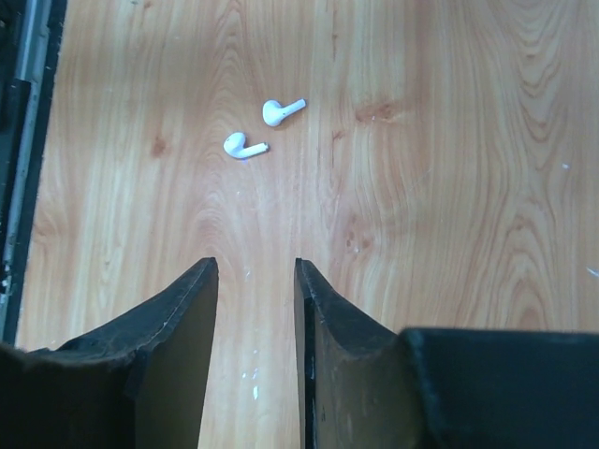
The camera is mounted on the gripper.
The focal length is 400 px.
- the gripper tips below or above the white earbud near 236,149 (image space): below
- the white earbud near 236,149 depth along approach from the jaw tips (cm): 14.8
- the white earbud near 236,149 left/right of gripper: left
